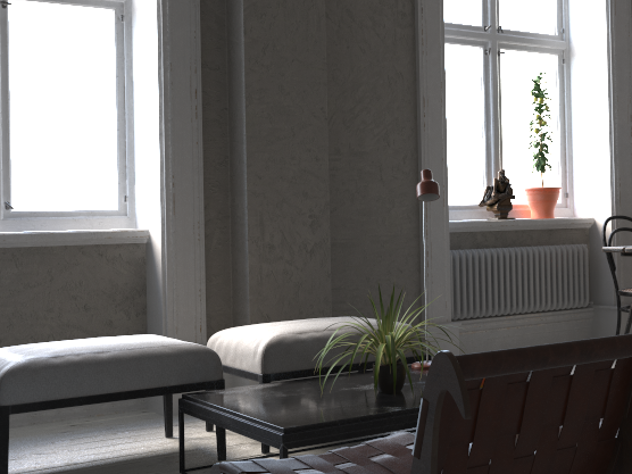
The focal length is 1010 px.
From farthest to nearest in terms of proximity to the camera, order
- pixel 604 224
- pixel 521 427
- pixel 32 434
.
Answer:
pixel 604 224, pixel 32 434, pixel 521 427

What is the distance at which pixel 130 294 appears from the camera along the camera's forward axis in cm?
521

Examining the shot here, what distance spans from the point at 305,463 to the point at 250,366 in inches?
71.1

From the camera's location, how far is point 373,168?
5638 millimetres

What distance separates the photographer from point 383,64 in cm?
567

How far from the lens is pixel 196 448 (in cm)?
428

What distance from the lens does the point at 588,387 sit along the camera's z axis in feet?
5.98

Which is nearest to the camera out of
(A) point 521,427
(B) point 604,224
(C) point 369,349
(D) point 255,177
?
(A) point 521,427

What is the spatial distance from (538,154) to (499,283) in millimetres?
976

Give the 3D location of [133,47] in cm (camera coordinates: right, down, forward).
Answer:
(-93, -98, 534)

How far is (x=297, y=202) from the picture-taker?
5.19 metres

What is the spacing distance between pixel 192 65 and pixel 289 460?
306 centimetres

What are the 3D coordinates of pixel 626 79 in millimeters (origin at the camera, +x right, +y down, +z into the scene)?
(2087, -1065, 6563)

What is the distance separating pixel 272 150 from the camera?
5118 mm

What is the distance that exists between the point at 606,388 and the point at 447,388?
44cm

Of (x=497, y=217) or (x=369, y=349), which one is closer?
(x=369, y=349)

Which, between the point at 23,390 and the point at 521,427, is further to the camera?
the point at 23,390

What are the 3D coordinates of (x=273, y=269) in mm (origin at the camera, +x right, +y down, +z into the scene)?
(-208, 164, 5122)

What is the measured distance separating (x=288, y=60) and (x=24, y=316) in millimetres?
1768

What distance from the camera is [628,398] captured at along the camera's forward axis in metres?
1.88

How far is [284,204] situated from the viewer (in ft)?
16.9

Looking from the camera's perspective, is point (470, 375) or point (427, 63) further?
point (427, 63)

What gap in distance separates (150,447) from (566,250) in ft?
10.8
